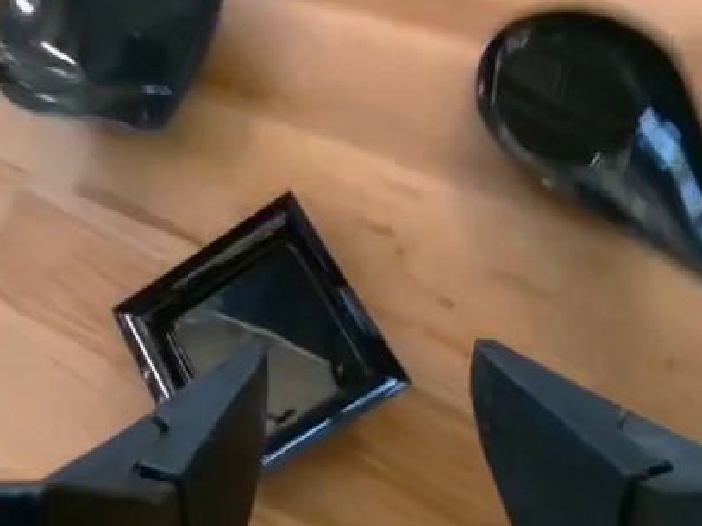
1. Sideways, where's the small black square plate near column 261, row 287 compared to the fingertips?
Something like 0.029 metres to the left.
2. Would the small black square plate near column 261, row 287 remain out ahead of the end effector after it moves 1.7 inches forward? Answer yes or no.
Yes.
